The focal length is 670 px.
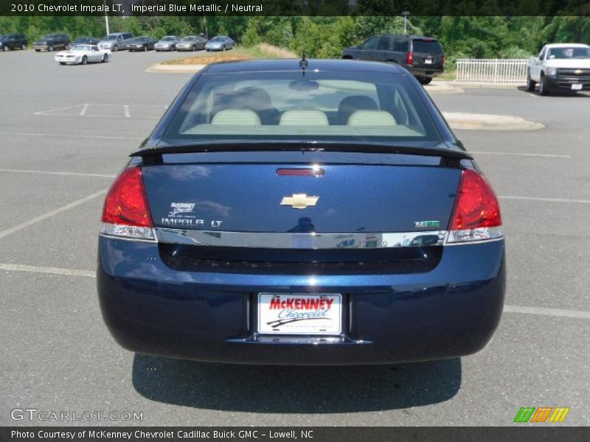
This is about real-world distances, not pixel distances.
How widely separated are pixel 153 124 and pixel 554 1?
40.6m

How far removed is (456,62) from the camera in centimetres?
3469

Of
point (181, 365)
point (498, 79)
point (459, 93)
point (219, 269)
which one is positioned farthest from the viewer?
point (498, 79)

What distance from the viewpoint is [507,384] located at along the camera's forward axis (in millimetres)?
3510

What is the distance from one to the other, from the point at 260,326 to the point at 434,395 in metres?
1.09

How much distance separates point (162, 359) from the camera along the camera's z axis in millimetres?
3791

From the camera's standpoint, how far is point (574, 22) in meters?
41.6

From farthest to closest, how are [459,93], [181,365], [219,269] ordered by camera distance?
[459,93], [181,365], [219,269]

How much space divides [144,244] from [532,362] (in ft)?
7.42

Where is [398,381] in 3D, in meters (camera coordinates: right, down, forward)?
(0.55, 0.85, 3.53)

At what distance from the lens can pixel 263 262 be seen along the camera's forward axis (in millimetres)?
2918

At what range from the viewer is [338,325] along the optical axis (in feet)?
9.43

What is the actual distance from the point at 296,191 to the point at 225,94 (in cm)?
156

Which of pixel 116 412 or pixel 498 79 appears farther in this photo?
pixel 498 79

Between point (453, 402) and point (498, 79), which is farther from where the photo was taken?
point (498, 79)

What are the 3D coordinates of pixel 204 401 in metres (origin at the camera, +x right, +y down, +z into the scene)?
(-0.45, 0.90, 3.31)

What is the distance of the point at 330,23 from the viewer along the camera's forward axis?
4459 cm

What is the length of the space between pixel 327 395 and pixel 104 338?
150 centimetres

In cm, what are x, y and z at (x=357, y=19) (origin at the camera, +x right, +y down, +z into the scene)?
(381, -1234, 4078)

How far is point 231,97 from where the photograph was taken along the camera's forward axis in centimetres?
422

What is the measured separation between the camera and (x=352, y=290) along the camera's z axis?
111 inches

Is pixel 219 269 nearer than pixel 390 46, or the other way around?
pixel 219 269

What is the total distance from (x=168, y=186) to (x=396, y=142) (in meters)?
1.13
